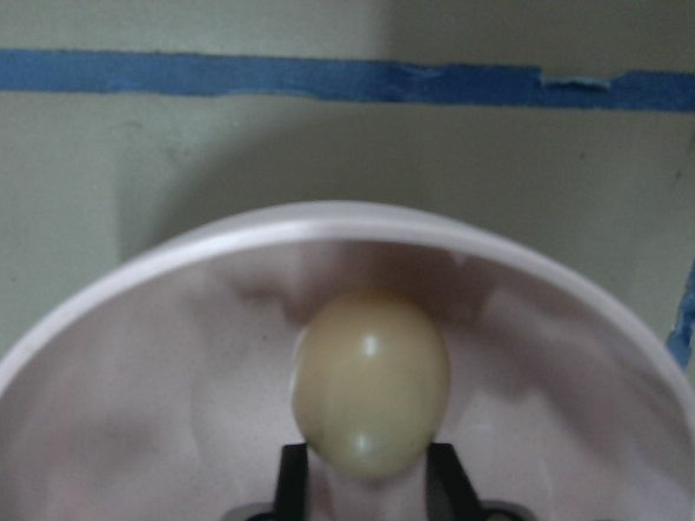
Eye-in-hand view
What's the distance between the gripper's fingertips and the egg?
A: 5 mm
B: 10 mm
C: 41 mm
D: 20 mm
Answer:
C
